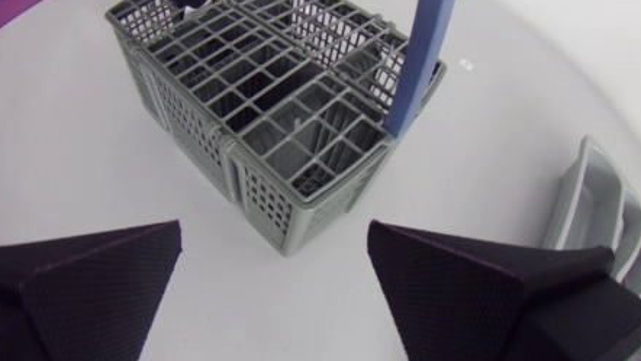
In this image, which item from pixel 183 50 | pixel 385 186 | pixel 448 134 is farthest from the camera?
pixel 448 134

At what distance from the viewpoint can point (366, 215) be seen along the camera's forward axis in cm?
28.3

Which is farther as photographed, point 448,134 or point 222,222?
point 448,134

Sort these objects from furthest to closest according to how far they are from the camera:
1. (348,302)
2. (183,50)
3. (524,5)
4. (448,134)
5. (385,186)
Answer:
(524,5) → (448,134) → (385,186) → (348,302) → (183,50)

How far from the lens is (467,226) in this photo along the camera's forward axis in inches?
11.51

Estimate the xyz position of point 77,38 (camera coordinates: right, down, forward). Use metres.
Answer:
(-0.326, -0.187, 0.326)

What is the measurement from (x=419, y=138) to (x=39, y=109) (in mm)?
429

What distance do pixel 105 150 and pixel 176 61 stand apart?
15.0cm

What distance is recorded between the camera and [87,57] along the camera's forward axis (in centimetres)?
31.5

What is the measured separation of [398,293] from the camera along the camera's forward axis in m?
0.100

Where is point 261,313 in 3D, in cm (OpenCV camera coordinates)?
(-4.1, 10.2, 23.3)

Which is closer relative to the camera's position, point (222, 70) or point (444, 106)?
point (222, 70)

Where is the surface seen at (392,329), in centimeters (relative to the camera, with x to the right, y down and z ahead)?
(6.0, 12.0, 24.2)

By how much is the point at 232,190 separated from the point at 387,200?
0.138m

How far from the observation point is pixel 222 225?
258 mm

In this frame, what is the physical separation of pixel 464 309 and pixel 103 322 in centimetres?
8.4

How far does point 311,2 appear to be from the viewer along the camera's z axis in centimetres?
22.2

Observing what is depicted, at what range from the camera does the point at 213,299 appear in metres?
0.231

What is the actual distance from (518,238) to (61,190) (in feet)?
1.483

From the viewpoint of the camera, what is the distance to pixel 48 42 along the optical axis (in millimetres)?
317

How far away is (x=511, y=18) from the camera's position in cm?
50.5

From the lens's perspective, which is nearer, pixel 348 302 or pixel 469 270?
pixel 469 270

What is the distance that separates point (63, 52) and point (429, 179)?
1.549 ft
